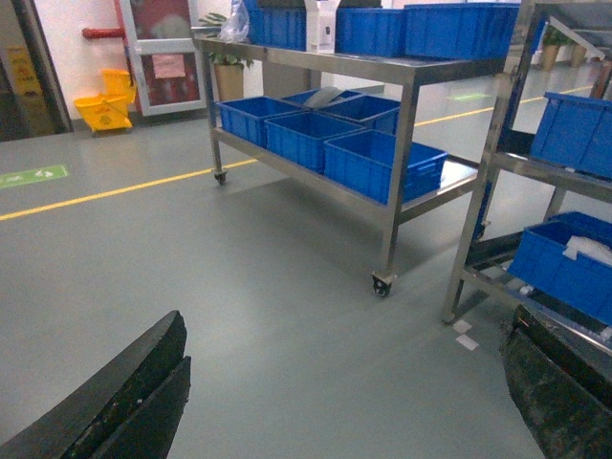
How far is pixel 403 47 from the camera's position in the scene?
152.2 centimetres

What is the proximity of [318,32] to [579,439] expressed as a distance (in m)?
1.74

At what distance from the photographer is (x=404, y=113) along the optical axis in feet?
3.99

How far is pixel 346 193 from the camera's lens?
1.56m

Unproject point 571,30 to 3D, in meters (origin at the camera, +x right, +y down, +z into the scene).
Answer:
(0.744, -0.608, 1.114)

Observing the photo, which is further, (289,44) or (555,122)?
(289,44)

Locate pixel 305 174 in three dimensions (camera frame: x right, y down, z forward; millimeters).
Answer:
(-41, -291, 1743)

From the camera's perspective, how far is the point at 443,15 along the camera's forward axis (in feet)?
4.44

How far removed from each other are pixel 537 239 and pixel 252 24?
1.65 metres

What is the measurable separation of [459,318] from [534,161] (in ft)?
2.22

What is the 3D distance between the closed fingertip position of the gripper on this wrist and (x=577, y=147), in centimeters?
115.3

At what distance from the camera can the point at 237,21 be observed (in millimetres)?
1906

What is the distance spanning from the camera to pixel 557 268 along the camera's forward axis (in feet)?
3.88

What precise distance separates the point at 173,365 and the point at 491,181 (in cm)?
122.8

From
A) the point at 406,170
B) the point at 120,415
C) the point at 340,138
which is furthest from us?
the point at 340,138

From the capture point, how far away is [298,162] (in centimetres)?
181.0

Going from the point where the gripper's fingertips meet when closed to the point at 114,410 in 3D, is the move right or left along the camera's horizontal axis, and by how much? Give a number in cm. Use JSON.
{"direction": "left", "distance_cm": 4.6}

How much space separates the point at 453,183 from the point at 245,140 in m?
1.11

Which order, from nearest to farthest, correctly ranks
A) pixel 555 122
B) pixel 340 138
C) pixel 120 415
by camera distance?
pixel 120 415 < pixel 555 122 < pixel 340 138

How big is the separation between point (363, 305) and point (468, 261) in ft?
1.44

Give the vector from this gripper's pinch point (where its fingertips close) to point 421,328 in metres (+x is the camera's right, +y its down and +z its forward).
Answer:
(0.391, 0.314, 1.349)

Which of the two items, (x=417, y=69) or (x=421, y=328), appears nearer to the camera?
(x=417, y=69)

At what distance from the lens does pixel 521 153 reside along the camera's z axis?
3.721 ft

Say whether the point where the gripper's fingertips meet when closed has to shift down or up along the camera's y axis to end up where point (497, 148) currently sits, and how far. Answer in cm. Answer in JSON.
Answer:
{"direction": "up", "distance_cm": 28.4}

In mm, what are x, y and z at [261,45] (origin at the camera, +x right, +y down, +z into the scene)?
(-263, -964, 1911)

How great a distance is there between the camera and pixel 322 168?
1.73 meters

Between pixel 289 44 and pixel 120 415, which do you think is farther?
pixel 289 44
